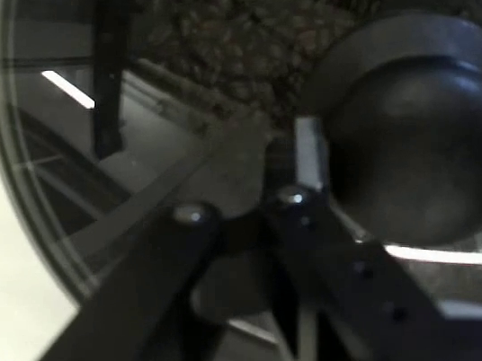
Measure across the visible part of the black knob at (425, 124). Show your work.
Physical size ≈ 5.9 cm
Edge pixels: (384, 17), (469, 236)
Size in pixels = √((469 − 384)² + (236 − 17)²) = 235 px
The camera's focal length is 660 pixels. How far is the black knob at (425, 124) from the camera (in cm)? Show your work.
Distance from the camera = focal length × physical size / size in pixels = 660 × 5.9 / 235 = 16.6 cm
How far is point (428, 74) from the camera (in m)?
0.154
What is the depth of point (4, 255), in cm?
34.8
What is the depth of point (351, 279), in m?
0.095
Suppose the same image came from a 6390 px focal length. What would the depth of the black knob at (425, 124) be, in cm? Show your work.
Distance from the camera = focal length × physical size / size in pixels = 6390 × 5.9 / 235 = 160.4 cm
